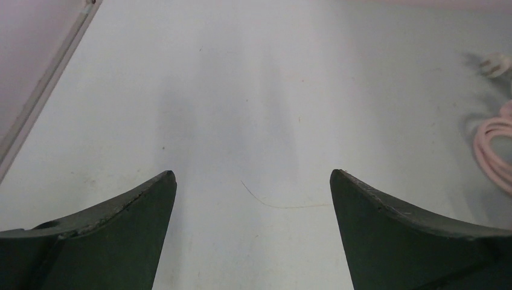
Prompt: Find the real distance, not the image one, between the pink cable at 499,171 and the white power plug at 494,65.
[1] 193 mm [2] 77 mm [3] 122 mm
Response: 1

